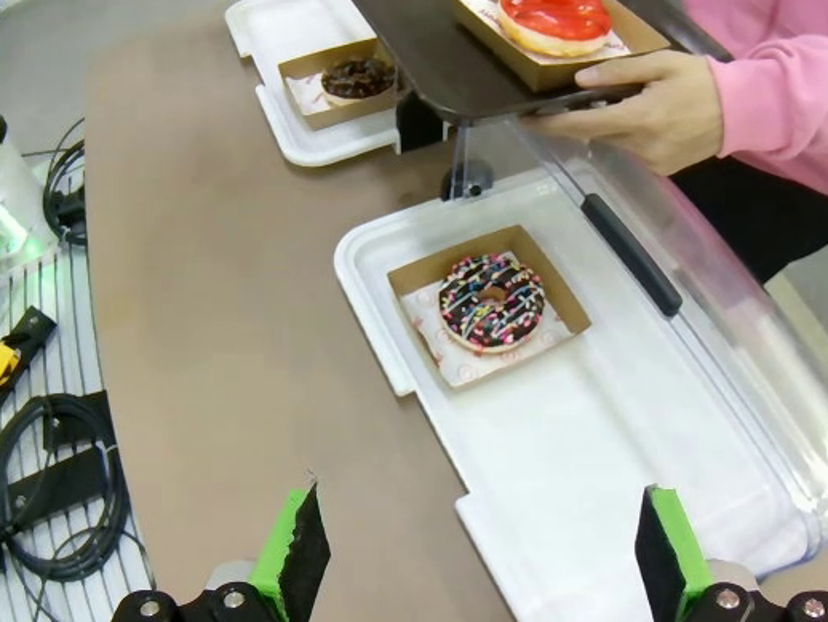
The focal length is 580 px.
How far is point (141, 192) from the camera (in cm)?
59.8
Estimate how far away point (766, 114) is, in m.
0.37
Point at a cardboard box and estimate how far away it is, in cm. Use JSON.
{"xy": [640, 37], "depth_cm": 42.9}
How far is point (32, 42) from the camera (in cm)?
212.4
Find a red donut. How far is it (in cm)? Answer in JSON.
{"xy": [555, 18], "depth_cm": 39.2}
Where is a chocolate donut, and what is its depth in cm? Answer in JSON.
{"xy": [491, 296], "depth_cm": 50.4}
